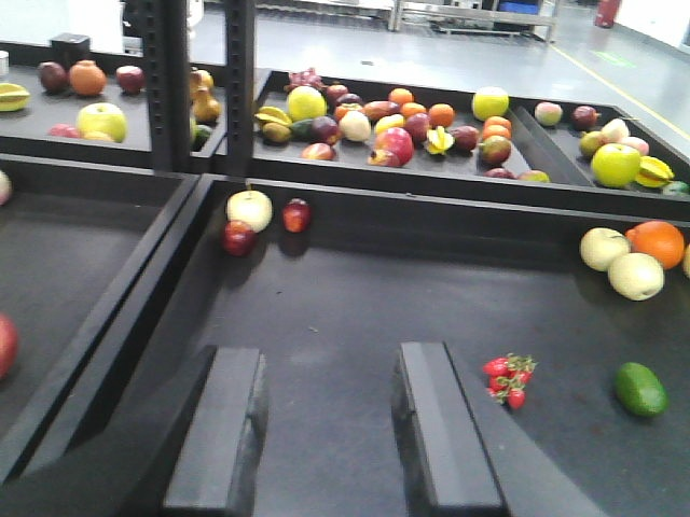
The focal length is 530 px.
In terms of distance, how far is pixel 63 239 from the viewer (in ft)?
2.964

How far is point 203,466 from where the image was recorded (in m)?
0.081

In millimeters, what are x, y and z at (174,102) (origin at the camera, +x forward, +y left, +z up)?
(977, 285, 242)

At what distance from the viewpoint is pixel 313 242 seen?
0.974 m

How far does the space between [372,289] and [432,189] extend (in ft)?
1.123

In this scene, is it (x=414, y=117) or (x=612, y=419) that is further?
(x=414, y=117)

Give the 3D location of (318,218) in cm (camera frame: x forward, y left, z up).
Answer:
(104.1, 2.3, 3.4)

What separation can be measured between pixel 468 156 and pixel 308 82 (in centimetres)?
50.7

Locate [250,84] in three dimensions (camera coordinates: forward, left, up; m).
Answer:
(0.987, 0.147, 0.279)

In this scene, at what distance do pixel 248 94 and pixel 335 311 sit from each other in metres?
0.440

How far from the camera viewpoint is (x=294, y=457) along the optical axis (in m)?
0.586

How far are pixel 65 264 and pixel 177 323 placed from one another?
0.835 feet

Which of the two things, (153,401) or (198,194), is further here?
(198,194)

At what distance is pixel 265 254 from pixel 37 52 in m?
1.246

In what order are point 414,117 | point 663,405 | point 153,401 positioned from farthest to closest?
1. point 414,117
2. point 663,405
3. point 153,401

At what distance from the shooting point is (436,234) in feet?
3.421

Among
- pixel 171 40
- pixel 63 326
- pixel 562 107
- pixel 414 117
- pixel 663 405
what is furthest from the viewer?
pixel 562 107

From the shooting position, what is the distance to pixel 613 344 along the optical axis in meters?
0.807

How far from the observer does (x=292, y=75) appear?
5.246ft

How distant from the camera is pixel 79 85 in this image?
1477mm

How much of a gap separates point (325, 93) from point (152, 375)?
3.753 feet

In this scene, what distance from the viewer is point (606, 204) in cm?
111.9

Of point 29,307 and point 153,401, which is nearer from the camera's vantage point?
point 153,401
